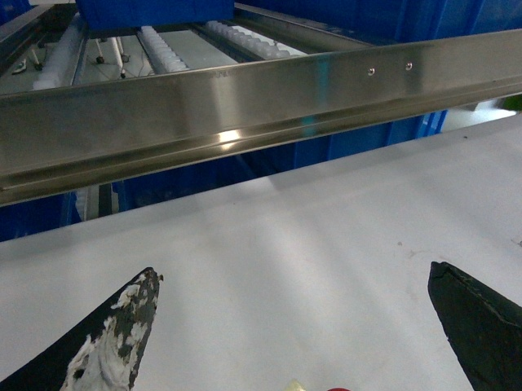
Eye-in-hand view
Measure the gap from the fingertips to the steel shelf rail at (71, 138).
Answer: The fingertips are 0.278 m from the steel shelf rail at (71, 138).
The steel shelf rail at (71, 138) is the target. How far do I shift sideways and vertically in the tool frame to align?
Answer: To center the steel shelf rail at (71, 138) on the tool axis, the gripper moves 0.183 m left and 0.026 m down.
